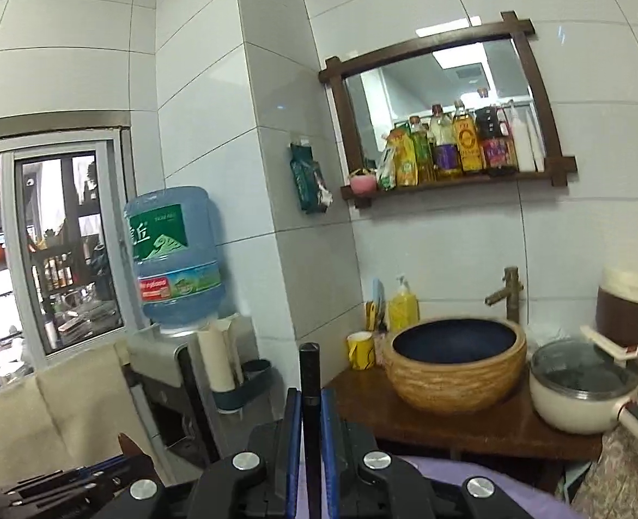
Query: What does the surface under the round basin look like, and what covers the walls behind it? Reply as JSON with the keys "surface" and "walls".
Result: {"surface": "dark brown counter", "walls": "white tiles"}
Query: What's the distance between the surface at (374, 100) and the point at (312, 455) in centimeters? Return JSON.
Result: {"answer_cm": 117.5}
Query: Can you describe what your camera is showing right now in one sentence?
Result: A white-tiled room with a round basin and a pot on a dark brown counter, a mirror with a shelf of bottles above, a water dispenser on the left, and black gripper parts along the bottom.
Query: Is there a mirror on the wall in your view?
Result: Yes, there is a mirror on the wall.
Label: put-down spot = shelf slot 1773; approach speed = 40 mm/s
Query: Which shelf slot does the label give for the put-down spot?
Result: Shelf slot 1773
